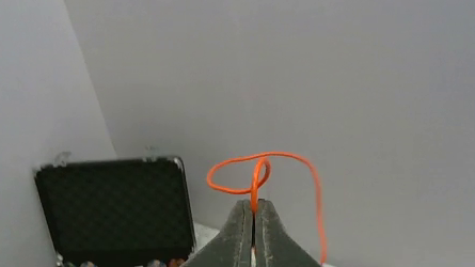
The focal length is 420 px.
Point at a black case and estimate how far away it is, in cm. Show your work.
Position in the image: (116, 215)
Edges: (47, 220), (189, 208)
Apparent size = √((189 − 47)² + (220 − 208)²) = 143 px
True size ≈ 29.9 cm
Distance = focal length × true size ÷ apparent size = 420 × 29.9 ÷ 143 = 87.8 cm
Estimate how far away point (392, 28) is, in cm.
57.8
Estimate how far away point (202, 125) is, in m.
0.840
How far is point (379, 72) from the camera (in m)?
0.618
